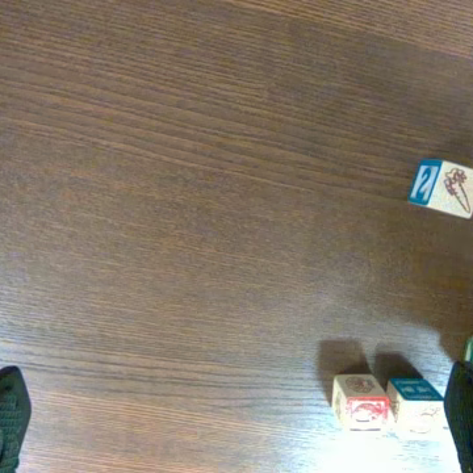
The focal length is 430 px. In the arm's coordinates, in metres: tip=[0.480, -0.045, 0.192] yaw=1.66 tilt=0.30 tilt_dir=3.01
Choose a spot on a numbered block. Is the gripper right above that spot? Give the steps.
Numbered block: at (447, 184)
Where the gripper would land: (218, 238)
Offset right in the picture ≈ 0.141 m
Offset up in the picture ≈ 0.039 m
Picture right, in the arm's axes = (cos(yaw), sin(yaw)) = (cos(1.66), sin(1.66)) = (-0.089, 0.996)
Picture up, in the arm's axes = (-sin(yaw), cos(yaw)) = (-0.996, -0.089)
Move = offset right × picture right + offset up × picture up = 0.141 × (-0.089, 0.996) + 0.039 × (-0.996, -0.089) = (-0.051, 0.137) m
New position = tip + move = (0.480, -0.045) + (-0.051, 0.137) = (0.429, 0.092) m
Distance to move = √((-0.051)² + 0.137²) = 0.146 m
Lined up (within 0.02 m)? 0.146 ≥ 0.02, so no
